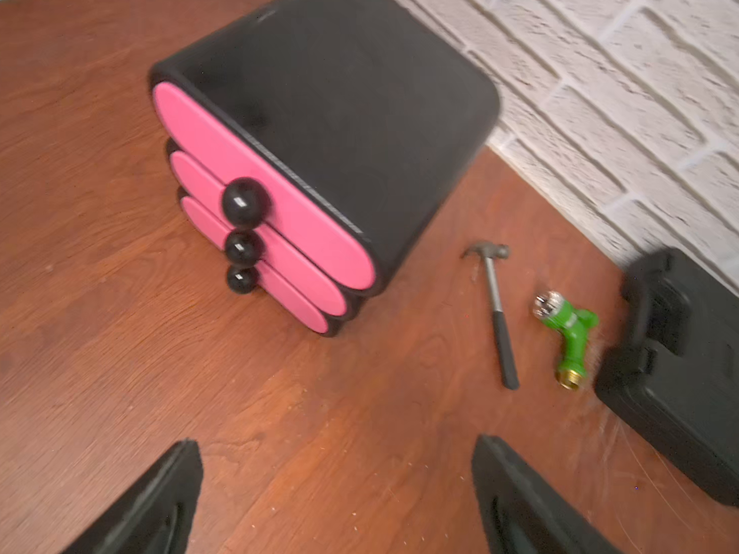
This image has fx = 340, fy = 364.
<question>Which is the closer of the two, the point at (356, 199) or the point at (502, 226)?</question>
<answer>the point at (356, 199)</answer>
<question>What distance is the point at (304, 166) from the camera at? Answer in centimeters. No need to be exact.</question>
<answer>19 cm</answer>
<question>Depth of the point at (658, 74) from the viewer? Answer in centimeters. No need to be exact.</question>
<answer>40 cm</answer>
<question>Need depth of the point at (285, 535) from the camera. Answer in centimeters. No need to be exact.</question>
<answer>28 cm</answer>
<question>distance from camera to the point at (248, 104)? Answer in centimeters. No need to be exact.</question>
<answer>18 cm</answer>
